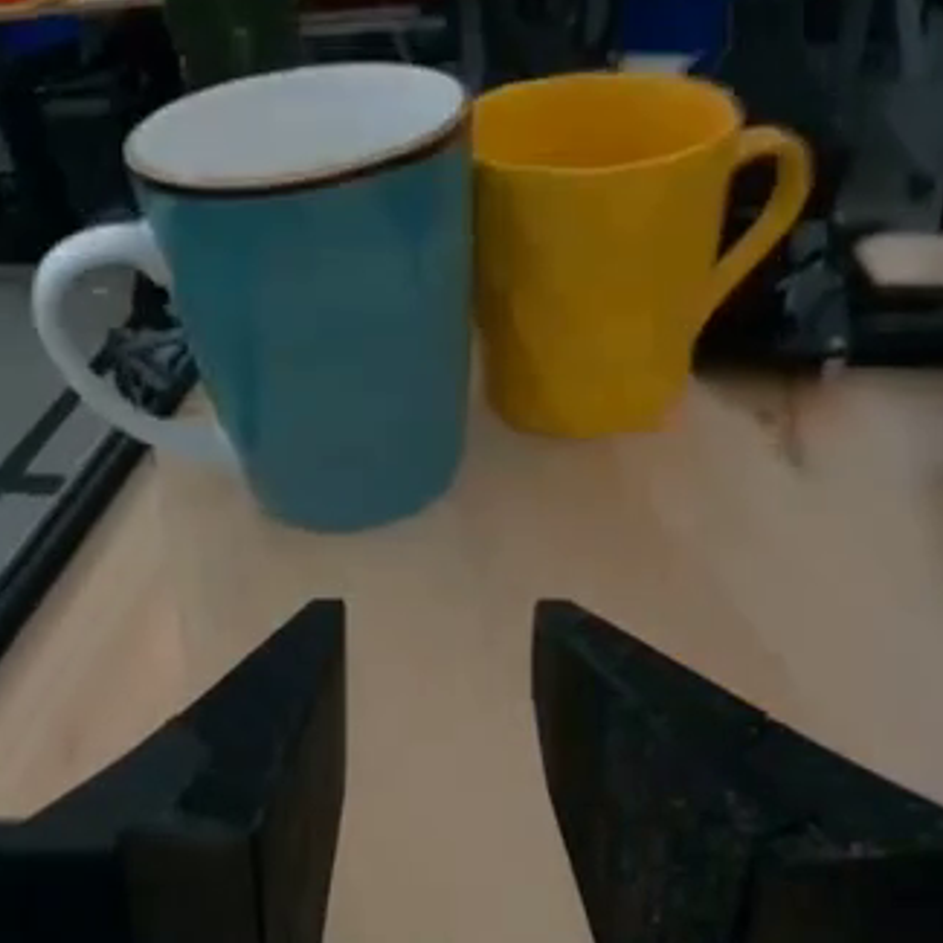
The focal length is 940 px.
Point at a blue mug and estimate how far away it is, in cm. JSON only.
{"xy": [300, 236], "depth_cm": 22.2}
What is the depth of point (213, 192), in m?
0.22
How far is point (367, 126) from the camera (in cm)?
23.6
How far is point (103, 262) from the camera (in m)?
0.25
